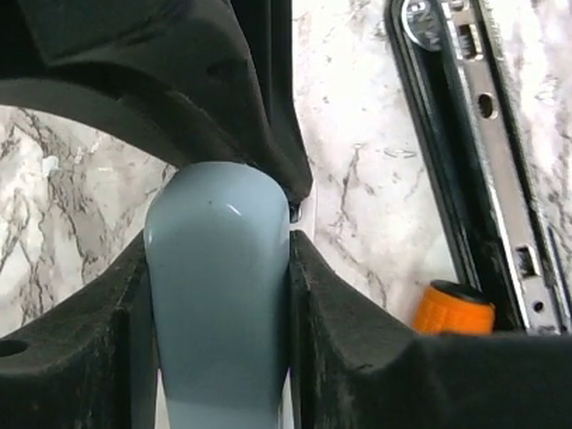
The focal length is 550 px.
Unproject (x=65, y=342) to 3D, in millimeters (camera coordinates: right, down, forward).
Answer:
(-31, 18, 76)

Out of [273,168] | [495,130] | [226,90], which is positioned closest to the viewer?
[226,90]

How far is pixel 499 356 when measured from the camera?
35mm

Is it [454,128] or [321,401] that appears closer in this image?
[321,401]

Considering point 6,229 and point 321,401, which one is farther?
point 6,229

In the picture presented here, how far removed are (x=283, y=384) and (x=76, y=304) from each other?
0.052m

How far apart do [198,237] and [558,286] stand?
141 millimetres

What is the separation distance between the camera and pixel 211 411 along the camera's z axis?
12.4cm

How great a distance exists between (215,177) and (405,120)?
0.133 meters

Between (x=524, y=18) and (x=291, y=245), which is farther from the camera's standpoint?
(x=524, y=18)

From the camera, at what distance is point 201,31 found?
0.080m

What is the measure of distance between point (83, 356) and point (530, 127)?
20.2 centimetres

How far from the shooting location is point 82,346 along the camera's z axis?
0.073m

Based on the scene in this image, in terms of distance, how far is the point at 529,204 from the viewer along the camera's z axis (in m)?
0.196

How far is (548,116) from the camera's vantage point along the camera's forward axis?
0.222m

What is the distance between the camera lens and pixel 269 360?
118mm

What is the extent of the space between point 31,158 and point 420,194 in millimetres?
158

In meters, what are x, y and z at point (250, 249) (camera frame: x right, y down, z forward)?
(-0.007, 0.007, 0.107)

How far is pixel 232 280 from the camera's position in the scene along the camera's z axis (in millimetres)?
109

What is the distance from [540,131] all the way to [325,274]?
15.3 cm

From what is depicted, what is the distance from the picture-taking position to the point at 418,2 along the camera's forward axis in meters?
0.211

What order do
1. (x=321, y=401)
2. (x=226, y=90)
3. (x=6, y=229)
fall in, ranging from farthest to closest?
(x=6, y=229)
(x=226, y=90)
(x=321, y=401)

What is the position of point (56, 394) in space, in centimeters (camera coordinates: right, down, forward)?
(-2.5, 2.0, 6.1)
